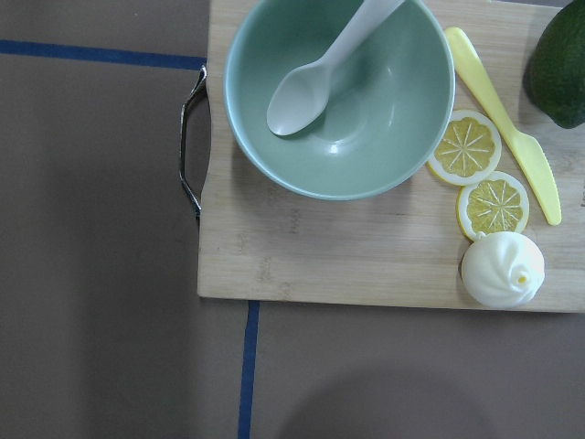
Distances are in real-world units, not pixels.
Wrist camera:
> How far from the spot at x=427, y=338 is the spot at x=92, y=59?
From the spot at x=92, y=59 to the spot at x=427, y=338 it is 0.34 meters.
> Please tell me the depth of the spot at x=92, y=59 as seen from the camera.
Looking through the camera, the spot at x=92, y=59 is about 0.32 meters away.
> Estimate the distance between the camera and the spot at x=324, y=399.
The estimated depth of the spot at x=324, y=399 from the camera is 0.34 meters.
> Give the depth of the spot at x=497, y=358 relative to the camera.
The distance between the camera and the spot at x=497, y=358 comes out to 0.35 meters.
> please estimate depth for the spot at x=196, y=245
The distance from the camera to the spot at x=196, y=245 is 0.33 meters.
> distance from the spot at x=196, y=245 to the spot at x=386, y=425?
The spot at x=196, y=245 and the spot at x=386, y=425 are 0.21 meters apart.
